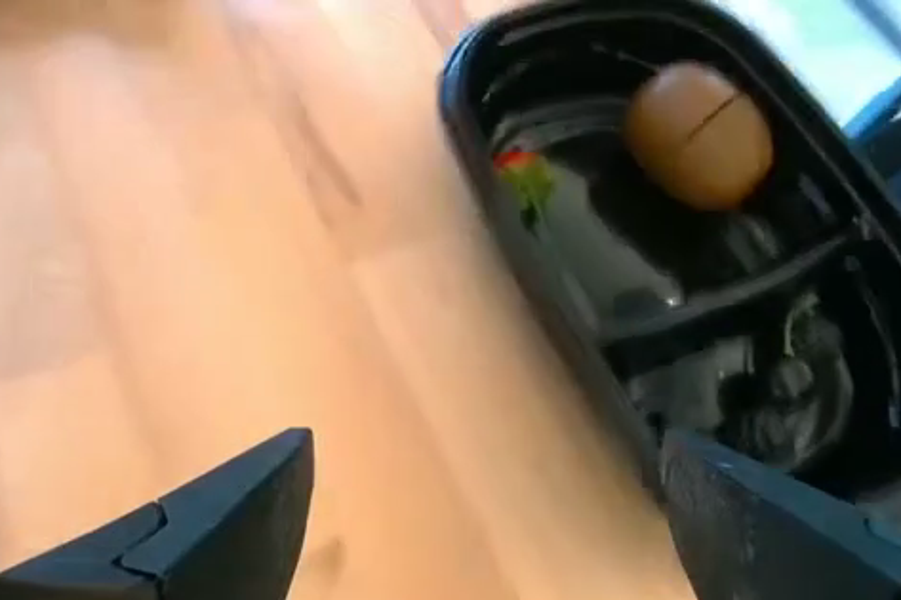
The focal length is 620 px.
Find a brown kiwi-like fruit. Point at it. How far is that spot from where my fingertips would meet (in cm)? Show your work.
Where the fingertips would meet: pixel (491, 457), depth ≈ 11.0 cm
Brown kiwi-like fruit: pixel (696, 130), depth ≈ 25.1 cm
Ahead = object depth − fingertip depth = 25.1 − 11.0 = 14.1 cm
Right of the fingertips ≈ 9.7 cm
Down from the fingertips ≈ -10.9 cm
Distance = √(ahead² + right² + down²) = √(14.1² + 9.7² + (-10.9)²) = 20.3 cm
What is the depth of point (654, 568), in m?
0.225
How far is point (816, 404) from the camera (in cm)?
24.3
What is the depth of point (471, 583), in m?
0.213
